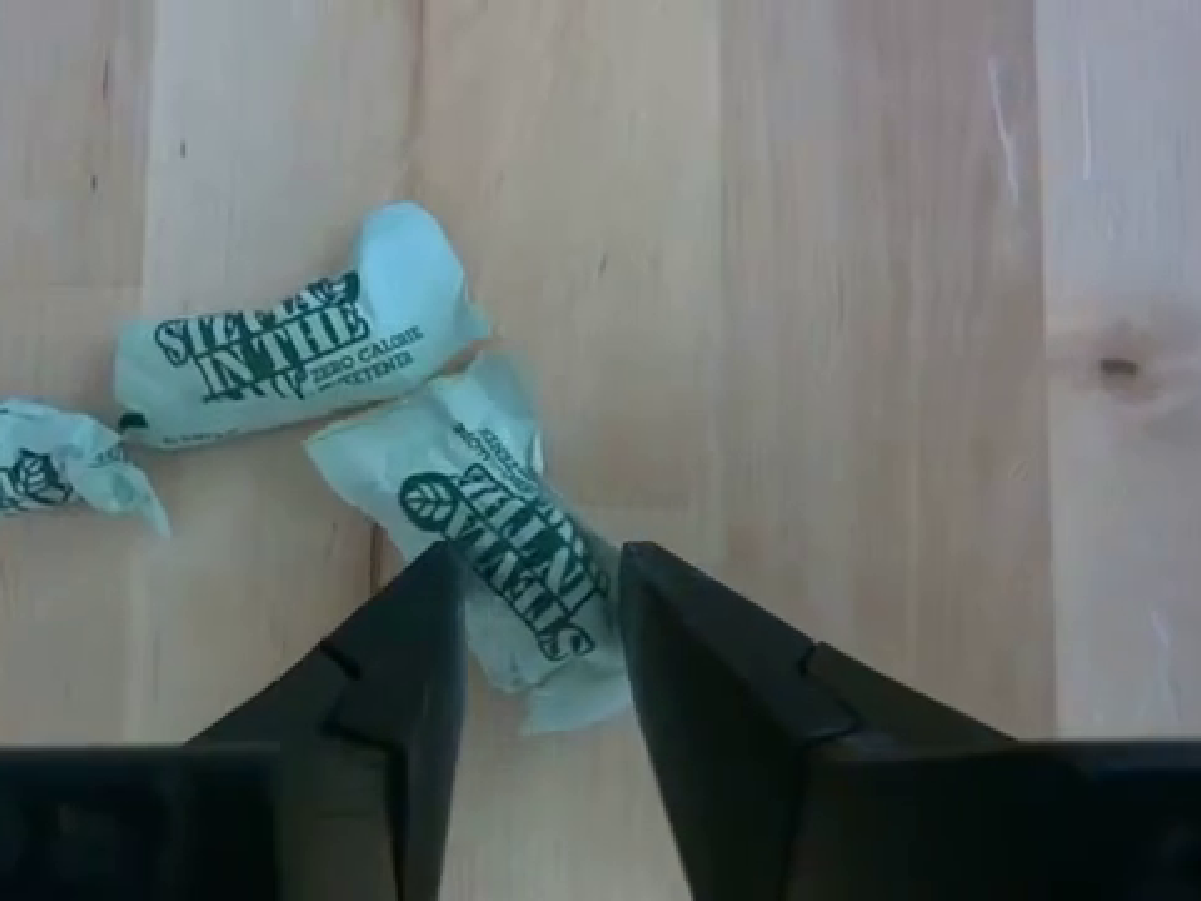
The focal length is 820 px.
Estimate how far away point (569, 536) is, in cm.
10.9
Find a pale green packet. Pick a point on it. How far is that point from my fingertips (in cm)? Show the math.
Where the fingertips would meet: at (562, 584), depth: about 10.9 cm
Pale green packet: at (434, 461), depth: about 11.1 cm
Ahead = object depth - fingertip depth = 11.1 - 10.9 = 0.2 cm
Right of the fingertips: about -1.7 cm
Down from the fingertips: about -1.6 cm
Total distance = sqrt(ahead^2 + right^2 + down^2) = sqrt(0.2^2 + (-1.7)^2 + (-1.6)^2) = 2.3 cm
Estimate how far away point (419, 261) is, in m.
0.12
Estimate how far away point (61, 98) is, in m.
0.13
